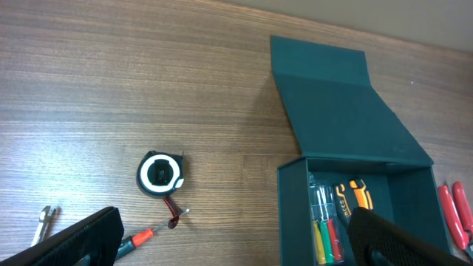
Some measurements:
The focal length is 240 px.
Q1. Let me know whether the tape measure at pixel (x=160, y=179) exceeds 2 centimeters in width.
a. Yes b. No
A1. a.

